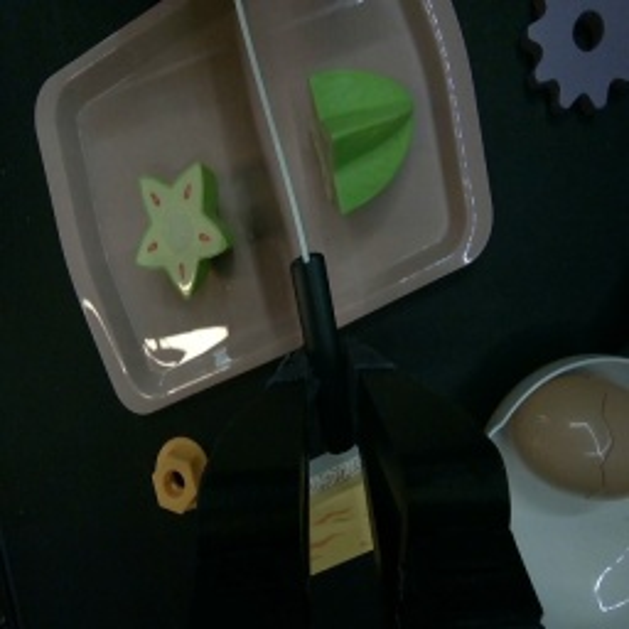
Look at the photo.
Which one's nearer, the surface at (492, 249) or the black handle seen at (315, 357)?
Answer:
black handle seen at (315, 357)
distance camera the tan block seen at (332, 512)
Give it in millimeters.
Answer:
182
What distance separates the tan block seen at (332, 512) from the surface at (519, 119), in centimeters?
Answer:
17.1
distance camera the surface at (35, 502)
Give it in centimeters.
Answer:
23.2
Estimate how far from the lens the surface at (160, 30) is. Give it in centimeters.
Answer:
20.1
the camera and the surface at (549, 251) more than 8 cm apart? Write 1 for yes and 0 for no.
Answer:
1
